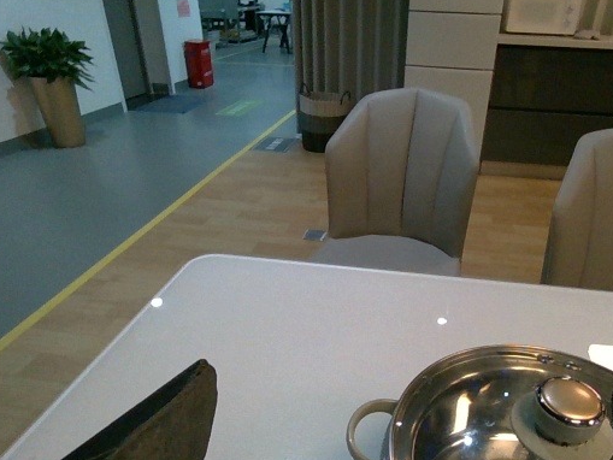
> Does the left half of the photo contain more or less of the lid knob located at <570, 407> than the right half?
less
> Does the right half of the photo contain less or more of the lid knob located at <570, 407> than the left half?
more
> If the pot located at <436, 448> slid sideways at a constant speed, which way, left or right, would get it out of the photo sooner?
right
